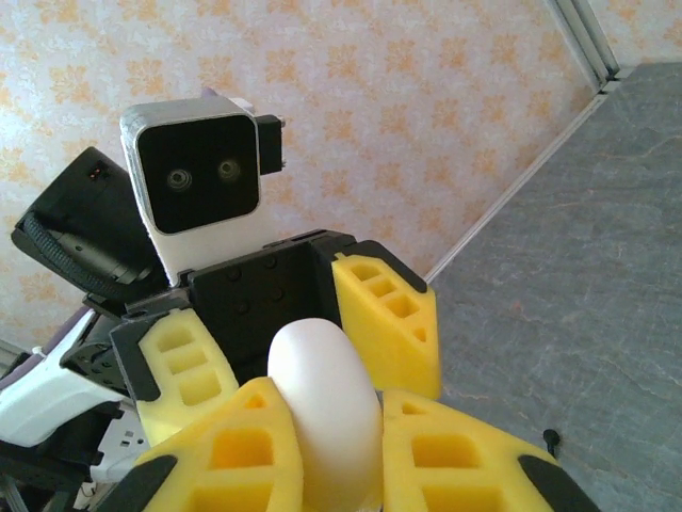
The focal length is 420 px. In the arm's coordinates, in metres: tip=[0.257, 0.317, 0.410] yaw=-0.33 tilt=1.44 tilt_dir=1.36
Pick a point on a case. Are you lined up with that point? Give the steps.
Case: at (325, 411)
Where the gripper would land, going straight down: (346, 409)
Error right in the image ≈ 0.006 m (measured in the arm's xy plane; from this camera angle, the point appears left of the landing spot)
Error up in the image ≈ -0.009 m
Image right, in the arm's axes = (cos(yaw), sin(yaw)) = (cos(-0.33), sin(-0.33)) = (0.946, -0.324)
Image up, in the arm's axes = (-sin(yaw), cos(yaw)) = (0.324, 0.946)
Move = error right * image right + error up * image up = 0.006 * (0.946, -0.324) + (-0.009) * (0.324, 0.946) = (0.003, -0.010) m
Target = tip + move = (0.257, 0.317) + (0.003, -0.010) = (0.260, 0.307) m
Distance to move = sqrt(0.003^2 + (-0.010)^2) = 0.010 m
Lined up (within 0.02 m)? 0.010 < 0.02, so yes
